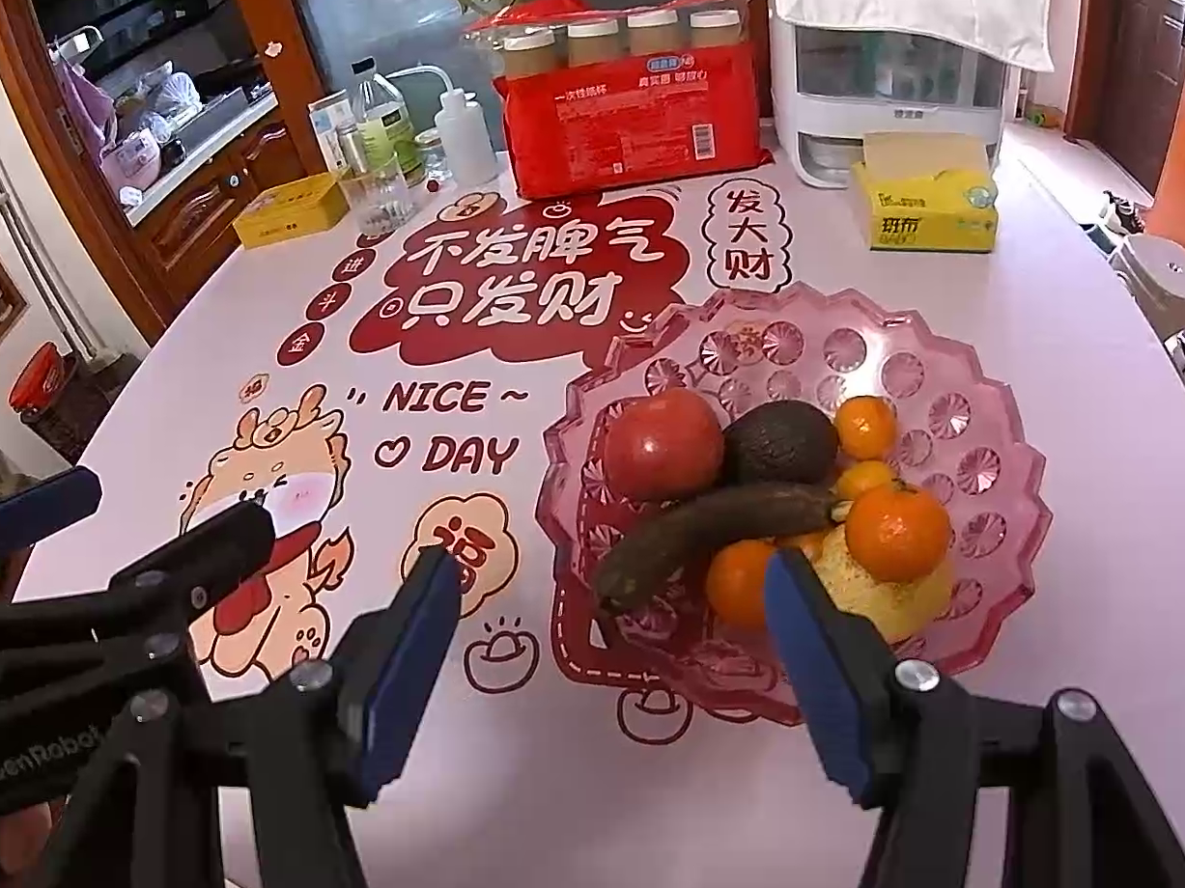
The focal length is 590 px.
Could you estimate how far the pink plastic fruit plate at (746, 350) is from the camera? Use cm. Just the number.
38.3
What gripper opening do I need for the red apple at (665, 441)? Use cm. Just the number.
6.3
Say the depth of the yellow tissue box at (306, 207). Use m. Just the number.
0.698
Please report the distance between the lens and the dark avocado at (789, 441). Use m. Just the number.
0.318
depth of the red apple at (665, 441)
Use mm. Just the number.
293
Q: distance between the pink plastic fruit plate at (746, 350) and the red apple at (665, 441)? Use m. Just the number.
0.121
